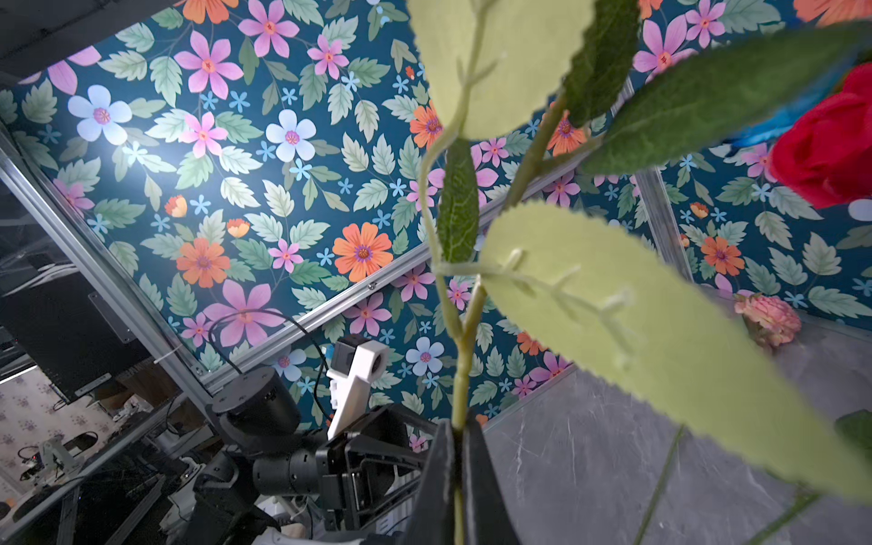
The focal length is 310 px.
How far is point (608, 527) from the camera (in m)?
0.42
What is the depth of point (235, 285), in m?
0.61
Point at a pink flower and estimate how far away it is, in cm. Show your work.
Position in the image: (207, 63)
Edge pixels: (190, 90), (227, 39)
Apparent size = √((227 - 190)² + (90 - 39)²) = 63 px
Physical size ≈ 10.8 cm
Distance from the camera = focal length · physical size / apparent size = 310 · 10.8 / 63 = 53.1 cm
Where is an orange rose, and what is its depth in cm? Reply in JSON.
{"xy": [177, 205], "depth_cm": 56.9}
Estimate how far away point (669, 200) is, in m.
0.70
